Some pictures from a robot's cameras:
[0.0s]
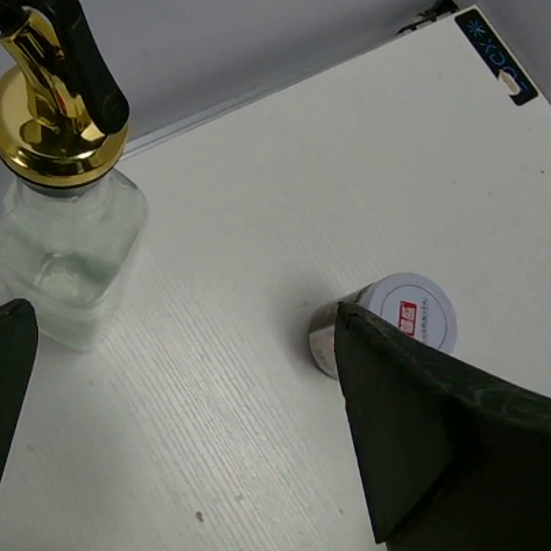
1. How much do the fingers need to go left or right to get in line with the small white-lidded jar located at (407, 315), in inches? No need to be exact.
Looks like 5 inches right.
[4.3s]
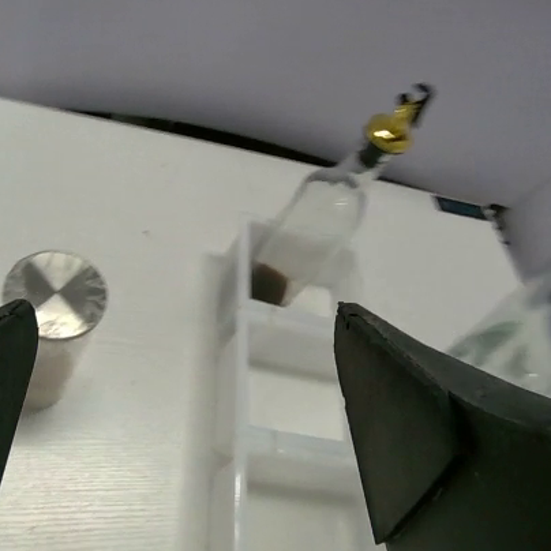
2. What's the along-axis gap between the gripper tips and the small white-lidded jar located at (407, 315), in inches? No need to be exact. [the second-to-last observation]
Approximately 4 inches.
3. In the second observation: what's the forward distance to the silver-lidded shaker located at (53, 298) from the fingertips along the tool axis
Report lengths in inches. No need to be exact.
5 inches more.
